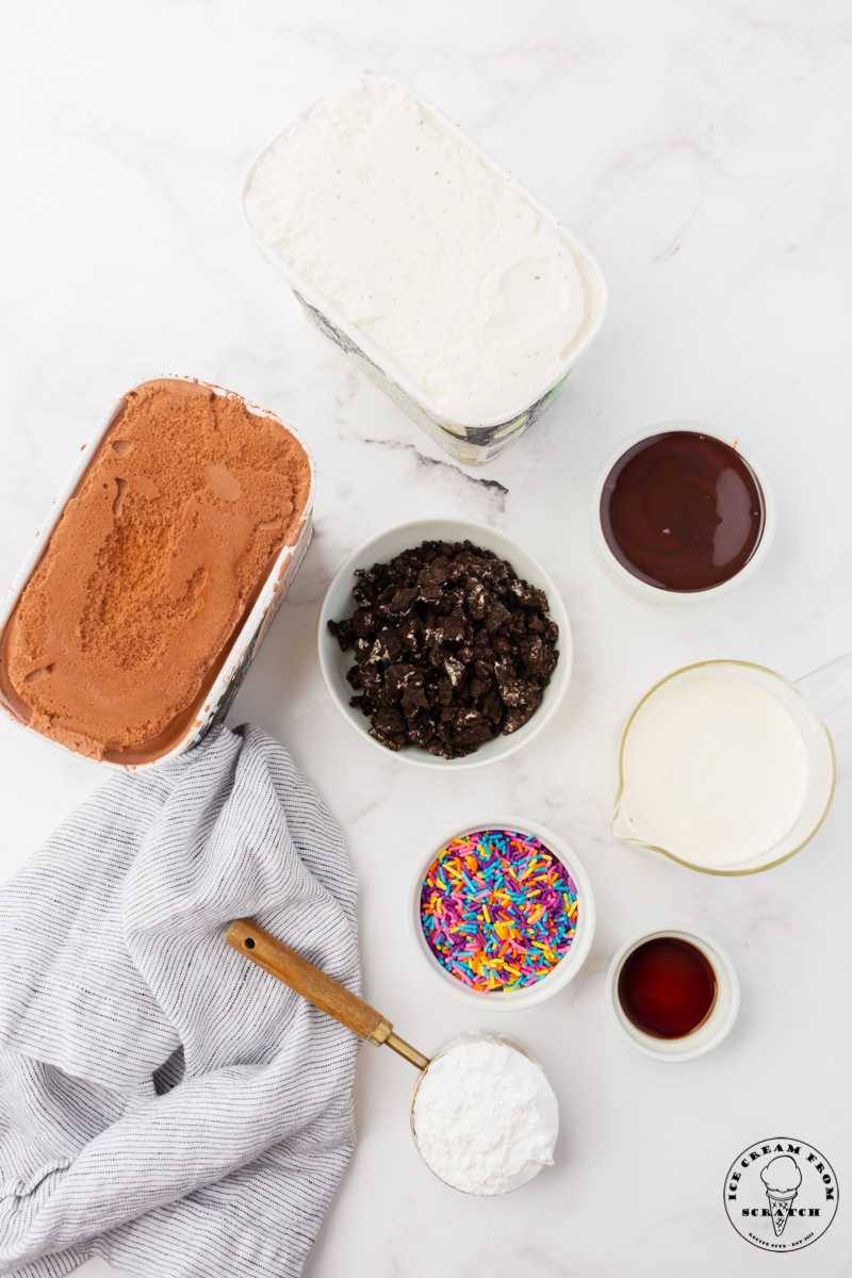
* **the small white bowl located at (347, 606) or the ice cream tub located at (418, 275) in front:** The ice cream tub.
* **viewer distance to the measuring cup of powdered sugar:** 51.0 centimetres.
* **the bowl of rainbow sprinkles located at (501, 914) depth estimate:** 53.6 centimetres.
